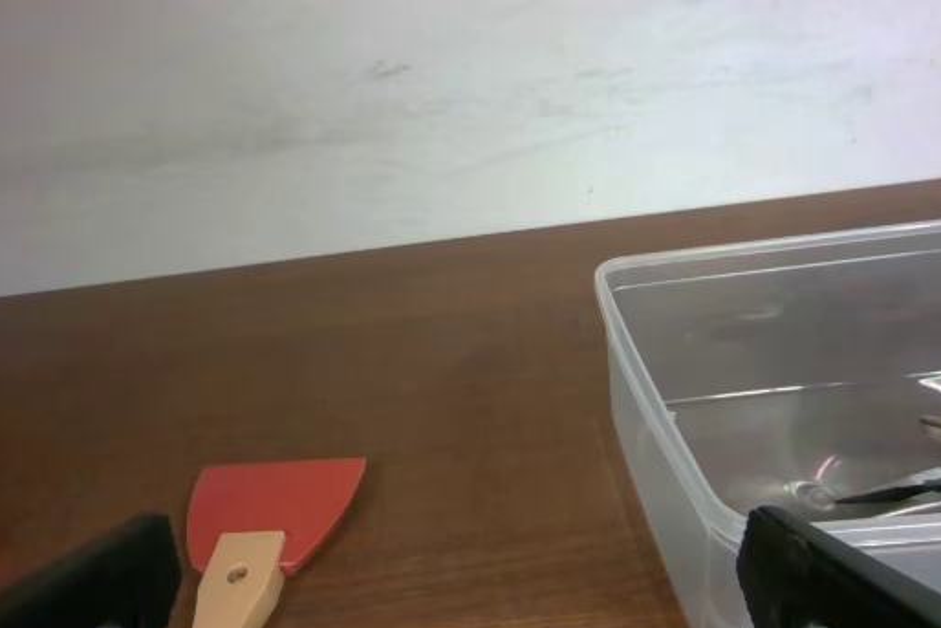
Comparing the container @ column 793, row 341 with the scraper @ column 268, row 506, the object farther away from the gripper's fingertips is the container.
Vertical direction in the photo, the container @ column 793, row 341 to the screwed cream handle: down.
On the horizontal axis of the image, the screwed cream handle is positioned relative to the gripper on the left.
